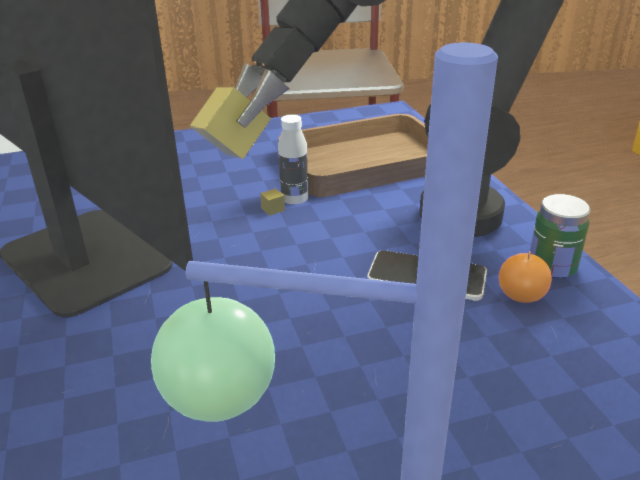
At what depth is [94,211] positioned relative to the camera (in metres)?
1.003

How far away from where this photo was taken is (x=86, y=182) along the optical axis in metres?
0.771

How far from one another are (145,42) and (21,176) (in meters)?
0.706

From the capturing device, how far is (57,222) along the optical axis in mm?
830

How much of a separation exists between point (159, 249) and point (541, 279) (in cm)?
45.0

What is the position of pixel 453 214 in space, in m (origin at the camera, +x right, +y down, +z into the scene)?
(0.055, -0.010, 0.265)

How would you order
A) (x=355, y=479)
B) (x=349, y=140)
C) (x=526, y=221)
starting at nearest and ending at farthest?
(x=355, y=479) → (x=526, y=221) → (x=349, y=140)

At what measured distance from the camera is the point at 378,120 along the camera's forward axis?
4.041 feet

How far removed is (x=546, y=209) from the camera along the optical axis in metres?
0.817

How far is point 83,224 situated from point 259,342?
71.7 cm

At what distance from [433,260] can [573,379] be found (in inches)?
19.55

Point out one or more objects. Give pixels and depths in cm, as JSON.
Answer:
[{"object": "monitor", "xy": [92, 146], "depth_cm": 71.3}, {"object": "tray", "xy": [364, 151], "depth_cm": 118.9}]

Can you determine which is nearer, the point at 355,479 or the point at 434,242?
the point at 434,242

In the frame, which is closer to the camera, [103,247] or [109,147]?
[109,147]

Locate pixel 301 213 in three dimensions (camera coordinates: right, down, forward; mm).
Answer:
(-29, -41, 1008)

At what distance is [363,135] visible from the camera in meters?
1.236

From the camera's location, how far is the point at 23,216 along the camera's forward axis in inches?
39.89

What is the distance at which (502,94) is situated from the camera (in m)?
0.856
